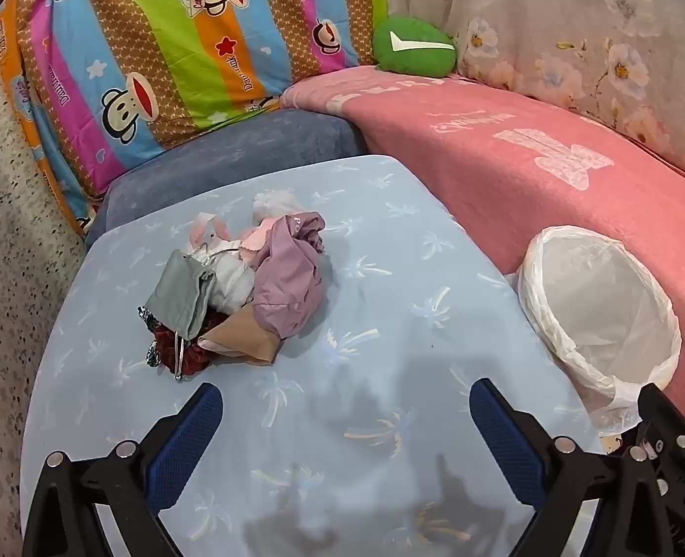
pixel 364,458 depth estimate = 0.192 m
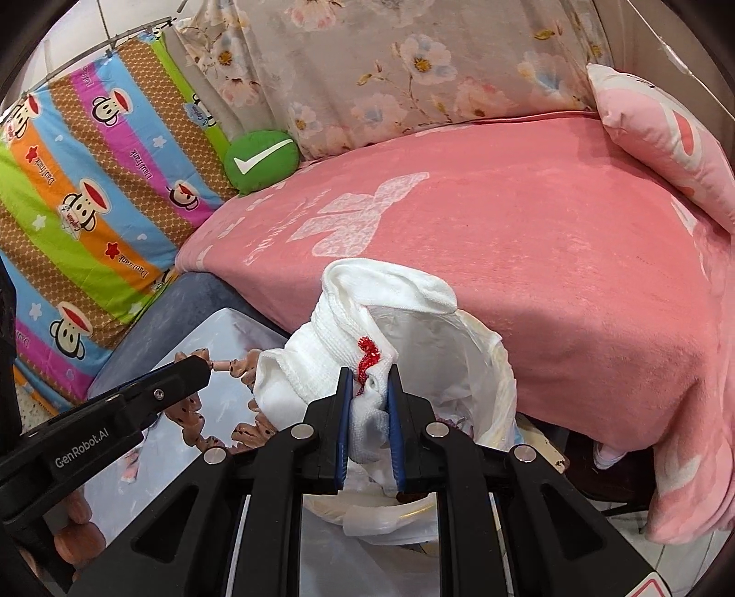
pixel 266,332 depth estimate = 0.575 m
